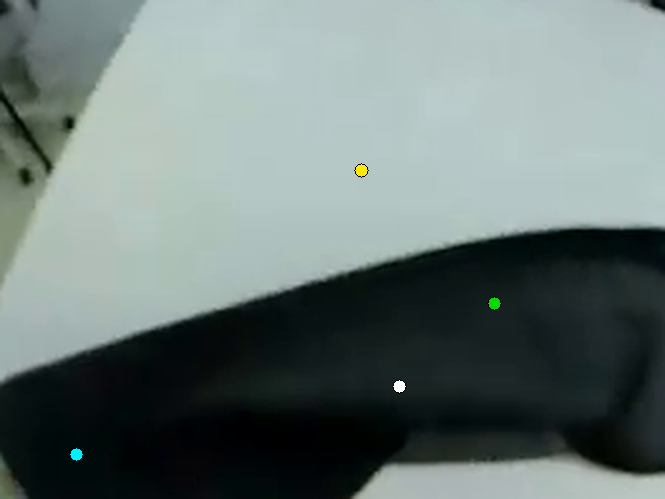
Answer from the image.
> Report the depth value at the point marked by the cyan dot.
5.2 in
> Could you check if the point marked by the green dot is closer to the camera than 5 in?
no
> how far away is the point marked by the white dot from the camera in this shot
6.3 in
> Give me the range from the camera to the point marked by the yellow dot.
10.5 in
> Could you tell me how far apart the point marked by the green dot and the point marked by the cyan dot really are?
5.9 in
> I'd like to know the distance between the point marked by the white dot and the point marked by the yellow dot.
5.3 in
